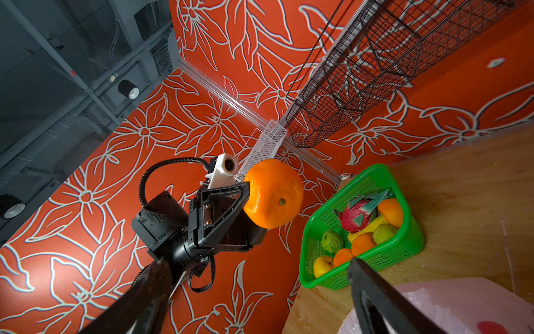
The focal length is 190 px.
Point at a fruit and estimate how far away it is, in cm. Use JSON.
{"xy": [332, 240], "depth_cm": 61.1}
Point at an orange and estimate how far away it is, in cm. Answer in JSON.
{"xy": [273, 204], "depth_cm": 19.7}
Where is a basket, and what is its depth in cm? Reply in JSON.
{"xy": [375, 180], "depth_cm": 57.6}
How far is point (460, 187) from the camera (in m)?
0.41
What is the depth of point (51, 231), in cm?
61.3
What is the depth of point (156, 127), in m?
0.78
